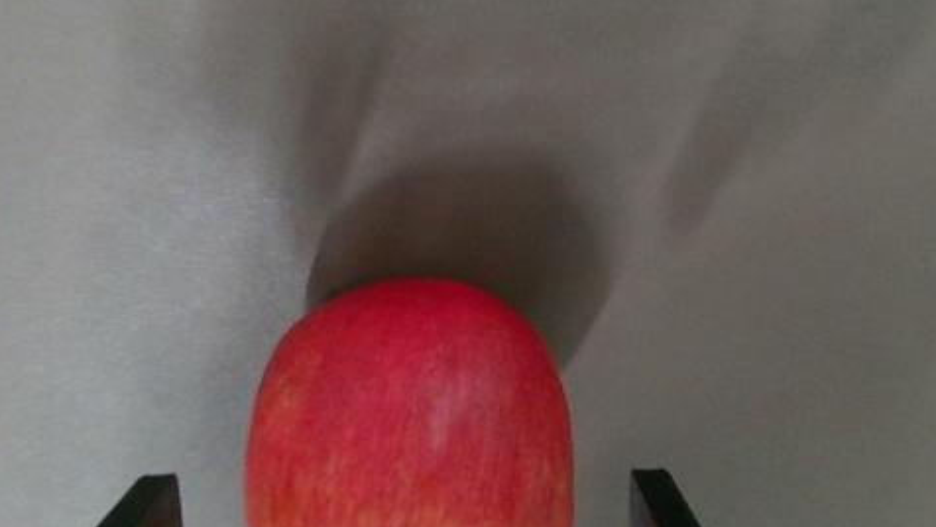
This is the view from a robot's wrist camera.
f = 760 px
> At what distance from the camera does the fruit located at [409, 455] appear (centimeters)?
14.1 centimetres
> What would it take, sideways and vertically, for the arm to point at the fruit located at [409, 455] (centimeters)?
0.2 centimetres to the right; 1.6 centimetres up
